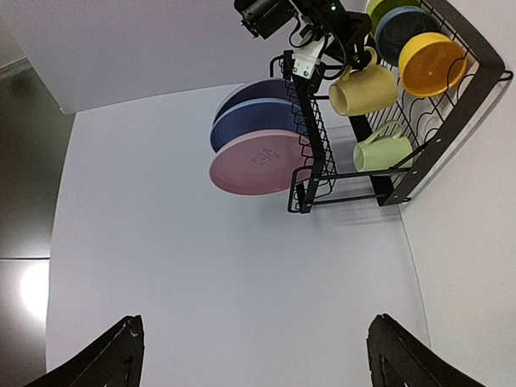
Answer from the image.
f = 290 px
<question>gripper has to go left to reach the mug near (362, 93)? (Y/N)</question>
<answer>N</answer>
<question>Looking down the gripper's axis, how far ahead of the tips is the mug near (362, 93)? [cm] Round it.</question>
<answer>Something like 39cm.</answer>
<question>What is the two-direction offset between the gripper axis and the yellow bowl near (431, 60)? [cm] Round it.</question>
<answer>The gripper should go 25cm to the right and 11cm up.</answer>
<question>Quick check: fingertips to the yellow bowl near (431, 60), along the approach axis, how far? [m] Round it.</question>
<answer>That'd be 0.32m.</answer>
